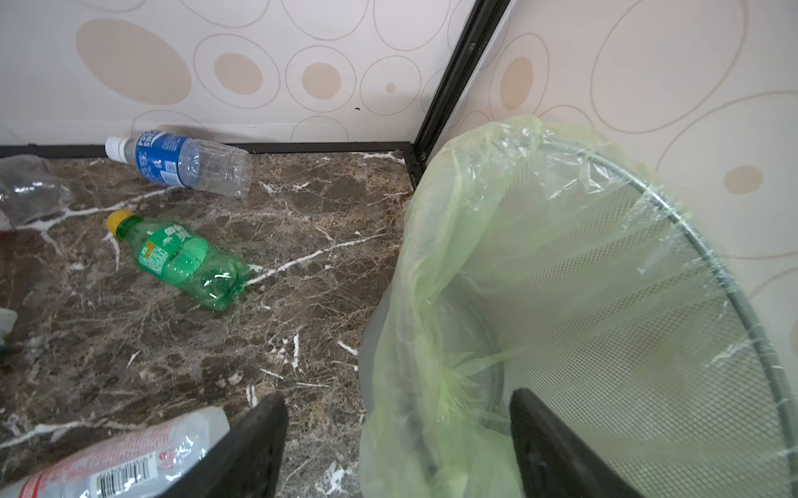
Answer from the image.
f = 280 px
To line up with the green bottle at (x=176, y=255), the gripper must shift left.
The side offset from the fingertips to the yellow cap at (x=120, y=215) works out to 32.0 centimeters to the left.
Projected onto the approach axis, the distance from the fingertips to the yellow cap at (x=120, y=215) comes to 24.6 centimeters.
For the fingertips to be even with the green bottle at (x=176, y=255), the arm must advance 21.3 centimeters.
